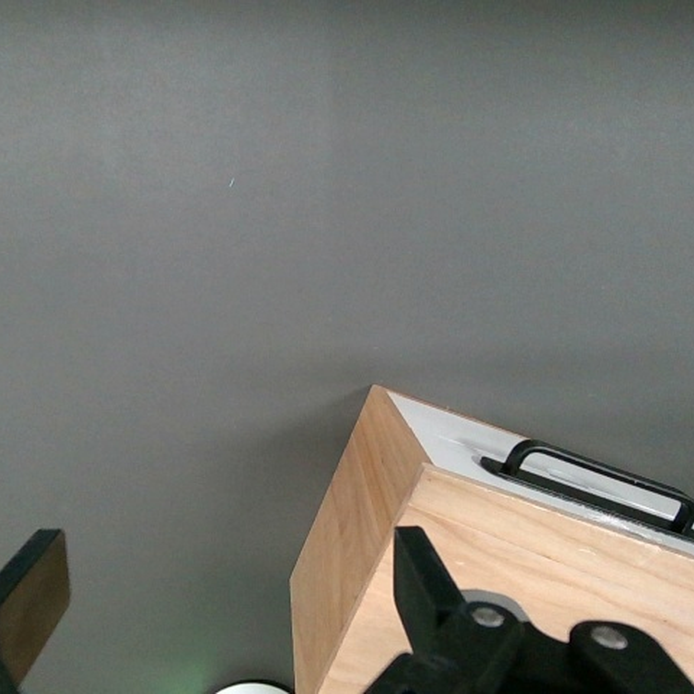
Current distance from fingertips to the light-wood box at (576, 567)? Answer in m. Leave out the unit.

0.361

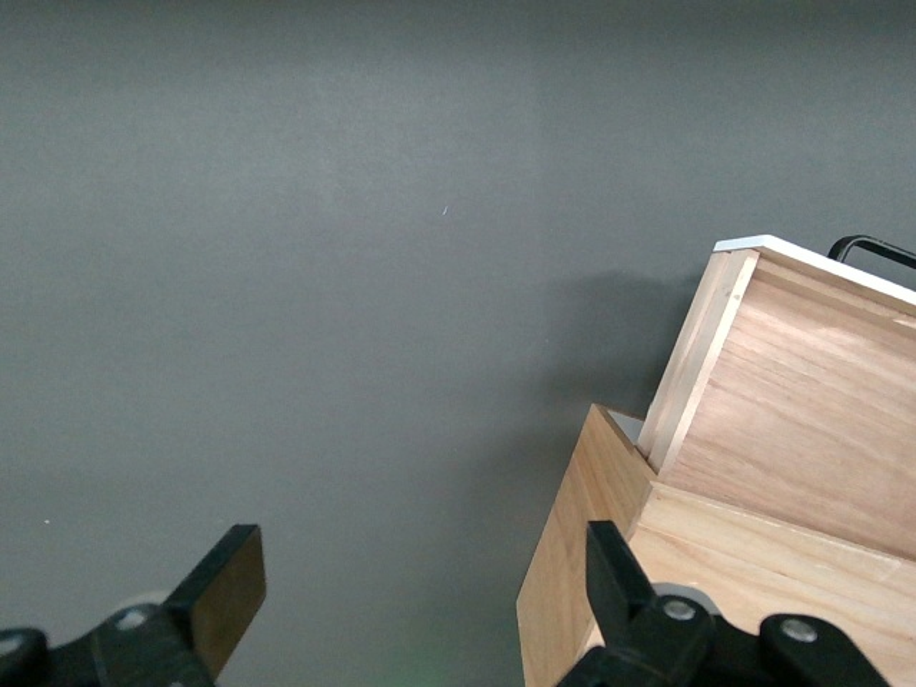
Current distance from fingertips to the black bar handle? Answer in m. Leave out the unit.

0.441

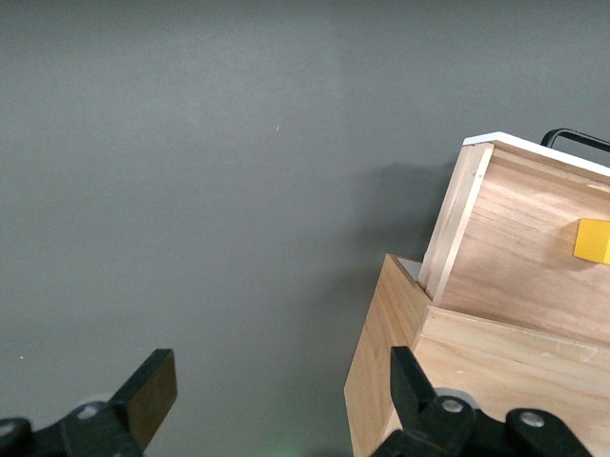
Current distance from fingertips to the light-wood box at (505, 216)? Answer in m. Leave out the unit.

0.400

